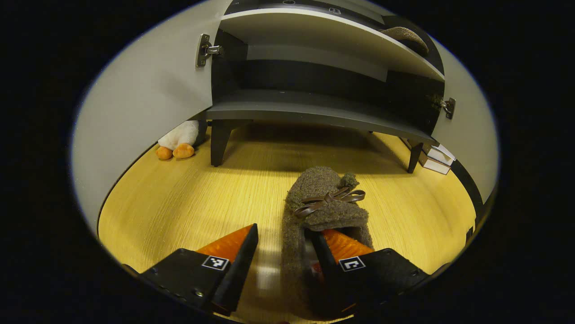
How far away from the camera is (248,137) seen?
1.109 ft

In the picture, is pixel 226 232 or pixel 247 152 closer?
pixel 226 232

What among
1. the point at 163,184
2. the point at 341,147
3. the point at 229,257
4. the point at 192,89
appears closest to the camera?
the point at 229,257

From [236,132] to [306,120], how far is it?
0.812 feet

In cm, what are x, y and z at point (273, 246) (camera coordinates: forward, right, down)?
(13.9, -1.4, 10.7)

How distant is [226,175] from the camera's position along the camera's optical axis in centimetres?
22.9

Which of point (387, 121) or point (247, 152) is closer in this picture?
point (387, 121)

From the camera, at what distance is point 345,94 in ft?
1.32

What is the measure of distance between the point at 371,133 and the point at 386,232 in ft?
1.31

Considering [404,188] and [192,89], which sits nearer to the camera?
[192,89]

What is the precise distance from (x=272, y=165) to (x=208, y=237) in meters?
0.17

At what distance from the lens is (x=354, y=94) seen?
1.305 ft

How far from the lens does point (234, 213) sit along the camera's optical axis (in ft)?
0.56

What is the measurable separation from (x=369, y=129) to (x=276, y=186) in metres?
0.17

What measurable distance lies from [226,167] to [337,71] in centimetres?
44.5

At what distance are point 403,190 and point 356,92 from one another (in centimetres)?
38.0

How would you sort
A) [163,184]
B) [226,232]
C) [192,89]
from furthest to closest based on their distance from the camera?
[163,184], [226,232], [192,89]

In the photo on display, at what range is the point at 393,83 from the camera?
11.95 inches

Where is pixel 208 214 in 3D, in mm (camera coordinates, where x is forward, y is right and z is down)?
(164, -105, 78)

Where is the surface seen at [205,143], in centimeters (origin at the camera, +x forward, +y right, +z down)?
(31.1, -19.9, -5.7)

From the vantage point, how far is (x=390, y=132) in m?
0.17

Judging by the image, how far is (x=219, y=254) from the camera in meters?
0.08

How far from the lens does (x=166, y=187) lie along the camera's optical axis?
188 millimetres
